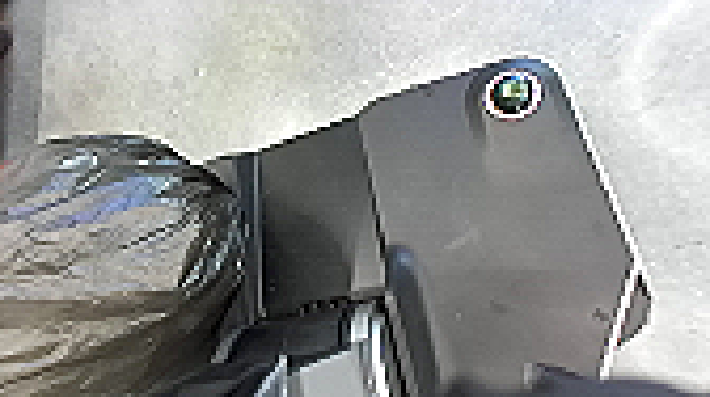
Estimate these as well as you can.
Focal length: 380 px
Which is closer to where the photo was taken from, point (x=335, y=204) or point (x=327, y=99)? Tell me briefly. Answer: Going with point (x=335, y=204).
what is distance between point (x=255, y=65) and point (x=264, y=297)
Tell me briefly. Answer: Roughly 0.608 metres.
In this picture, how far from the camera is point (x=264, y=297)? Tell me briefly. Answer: About 0.498 metres.
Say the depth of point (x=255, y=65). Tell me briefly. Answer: Depth: 0.899 metres.
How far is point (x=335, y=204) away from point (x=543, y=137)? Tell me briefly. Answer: The distance is about 0.253 metres.
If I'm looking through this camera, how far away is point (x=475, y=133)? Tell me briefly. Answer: Somewhere near 0.413 metres.
